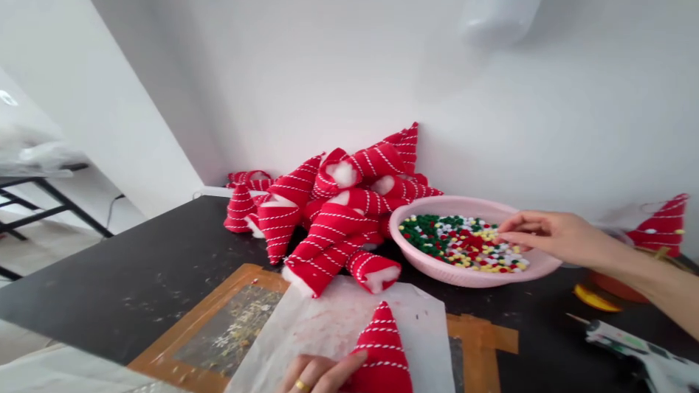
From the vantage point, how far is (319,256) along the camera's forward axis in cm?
37.2

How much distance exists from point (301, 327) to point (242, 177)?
59.9cm

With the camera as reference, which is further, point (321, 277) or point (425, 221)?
point (425, 221)

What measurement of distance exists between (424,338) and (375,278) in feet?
0.41

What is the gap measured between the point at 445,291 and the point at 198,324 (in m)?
0.39

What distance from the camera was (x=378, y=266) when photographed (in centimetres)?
34.6

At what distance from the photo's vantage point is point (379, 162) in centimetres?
45.7

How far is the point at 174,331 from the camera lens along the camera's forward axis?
312 millimetres

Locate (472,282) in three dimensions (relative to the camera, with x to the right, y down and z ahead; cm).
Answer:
(18.4, 16.9, 31.5)

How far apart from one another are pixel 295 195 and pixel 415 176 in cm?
27.7

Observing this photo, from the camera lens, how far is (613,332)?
0.837ft

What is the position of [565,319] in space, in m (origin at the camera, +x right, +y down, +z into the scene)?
(0.323, 0.242, 0.296)

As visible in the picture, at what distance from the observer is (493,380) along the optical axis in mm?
231

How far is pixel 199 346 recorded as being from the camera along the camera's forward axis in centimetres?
28.6

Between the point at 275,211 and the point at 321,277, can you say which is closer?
the point at 321,277

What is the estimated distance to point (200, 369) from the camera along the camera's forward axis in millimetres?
257

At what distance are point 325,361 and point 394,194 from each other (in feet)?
1.20

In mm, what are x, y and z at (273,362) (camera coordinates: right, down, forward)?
(-96, 276, 258)

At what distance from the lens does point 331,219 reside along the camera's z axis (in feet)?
1.26

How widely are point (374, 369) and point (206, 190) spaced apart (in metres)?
0.77

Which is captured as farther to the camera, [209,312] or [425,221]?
[425,221]
